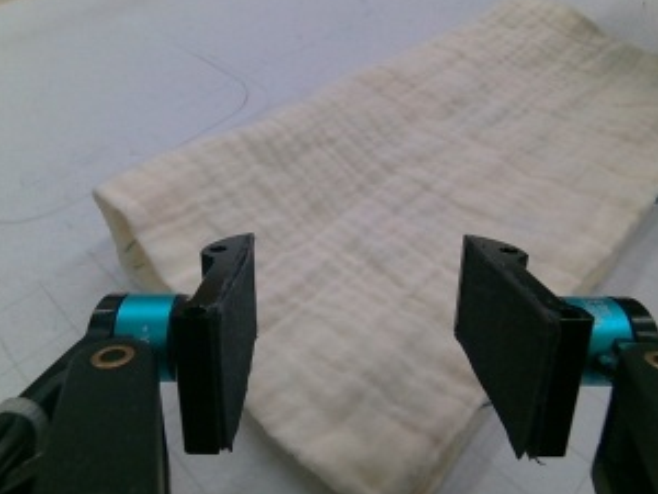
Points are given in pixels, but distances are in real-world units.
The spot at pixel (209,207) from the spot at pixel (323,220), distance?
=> approximately 46 millimeters
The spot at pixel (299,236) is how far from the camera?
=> approximately 187 millimeters
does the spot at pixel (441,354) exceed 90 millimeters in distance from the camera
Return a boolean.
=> true
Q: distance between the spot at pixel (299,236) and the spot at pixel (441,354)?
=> approximately 70 millimeters
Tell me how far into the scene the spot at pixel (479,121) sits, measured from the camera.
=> approximately 243 millimeters
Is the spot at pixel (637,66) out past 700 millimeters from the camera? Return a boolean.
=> false
